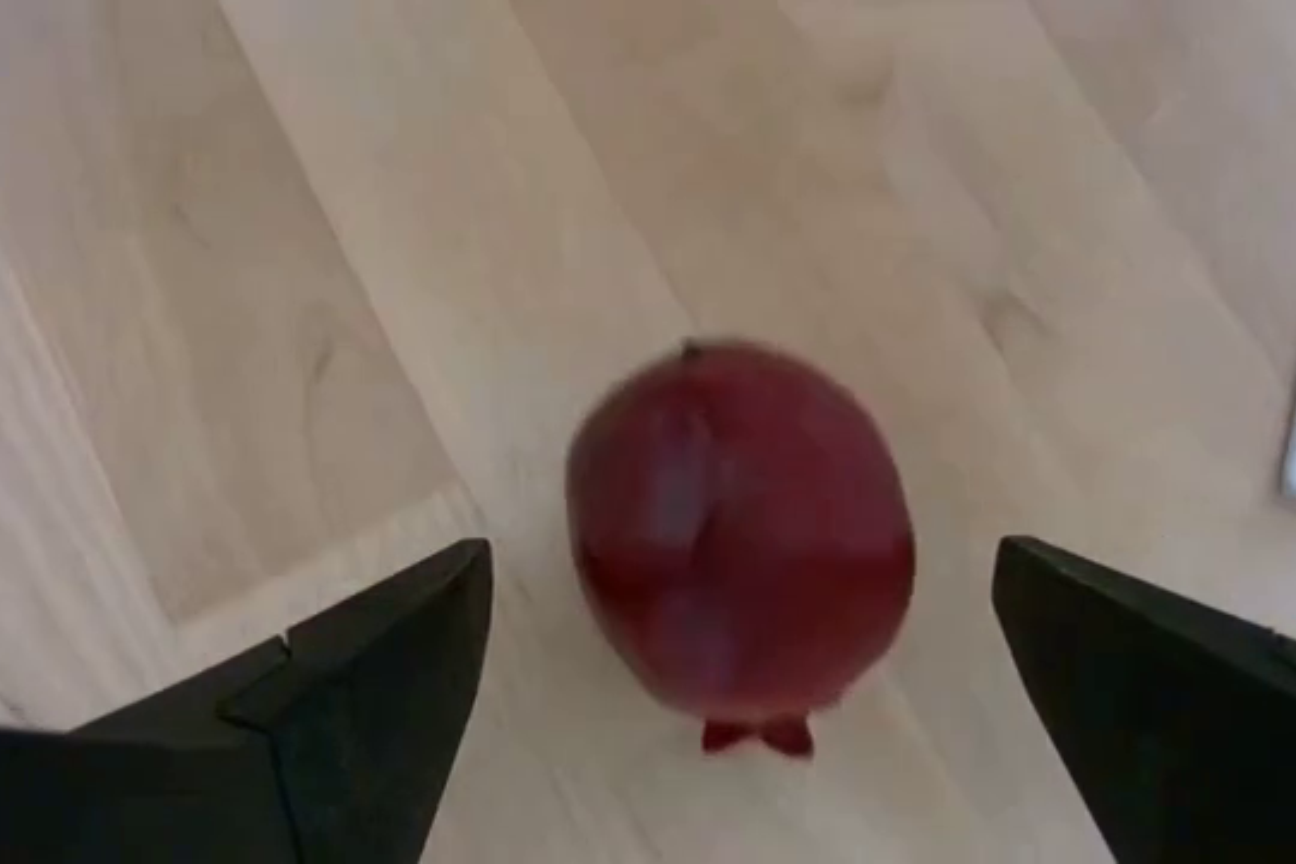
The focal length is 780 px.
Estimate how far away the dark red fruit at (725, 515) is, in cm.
9.2
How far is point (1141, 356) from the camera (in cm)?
14.0
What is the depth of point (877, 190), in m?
0.14
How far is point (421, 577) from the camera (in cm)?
9.2
